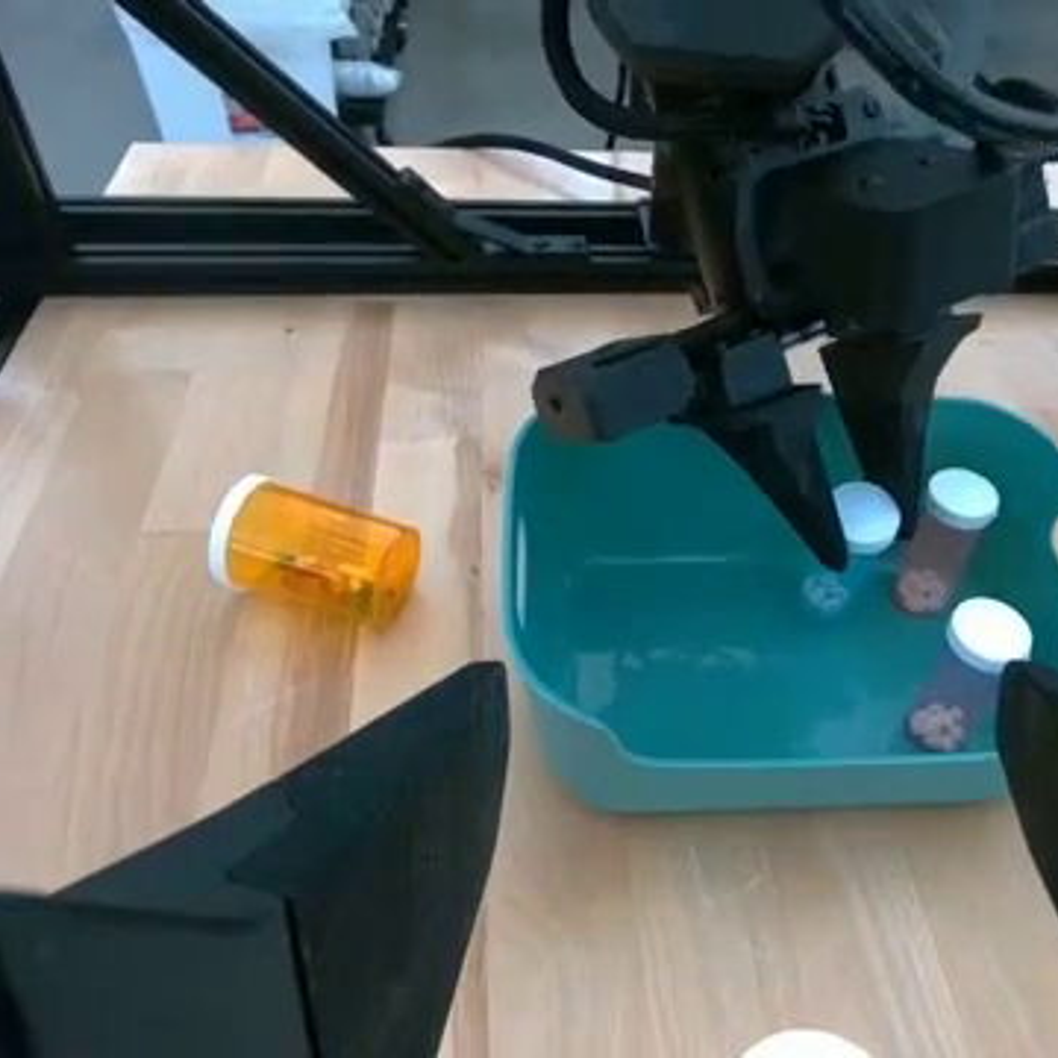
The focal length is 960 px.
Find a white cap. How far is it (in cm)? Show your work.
Pixel: (859, 527)
Edges: (859, 479), (878, 553)
Apparent size = sqrt((878 - 859)^2 + (553 - 479)^2) = 76 px
Real size: about 2.7 cm
Depth = focal length * real size / apparent size = 960 * 2.7 / 76 = 34.1 cm
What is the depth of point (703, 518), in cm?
38.7
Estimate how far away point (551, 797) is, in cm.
32.3
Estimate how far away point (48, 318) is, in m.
0.488
